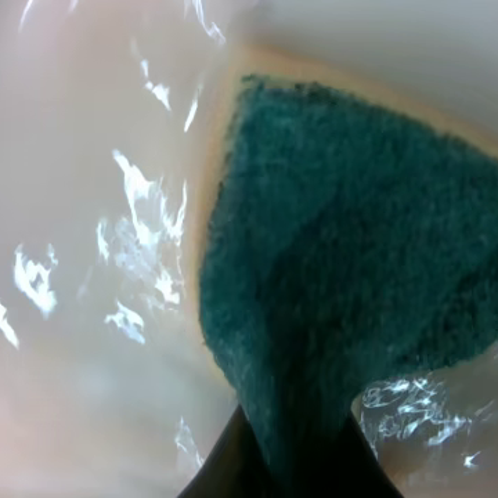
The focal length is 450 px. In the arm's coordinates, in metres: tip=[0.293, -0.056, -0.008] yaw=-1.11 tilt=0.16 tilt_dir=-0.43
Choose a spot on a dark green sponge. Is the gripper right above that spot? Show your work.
Dark green sponge: at (394, 249)
Where the gripper would land: (289, 409)
Error right in the image ≈ 0.018 m
Error up in the image ≈ 0.037 m
Image right, in the arm's axes = (cos(yaw), sin(yaw)) = (cos(-1.11), sin(-1.11)) = (0.445, -0.896)
Image up, in the arm's axes = (-sin(yaw), cos(yaw)) = (0.896, 0.445)
Move = error right × image right + error up × image up = 0.018 × (0.445, -0.896) + 0.037 × (0.896, 0.445) = (0.041, 0.000) m
New position = tip + move = (0.293, -0.056) + (0.041, 0.000) = (0.334, -0.056) m
Length of the move = √(0.041² + 0.000²) = 0.041 m
Lined up (within 0.02 m)? 0.041 ≥ 0.02, so no
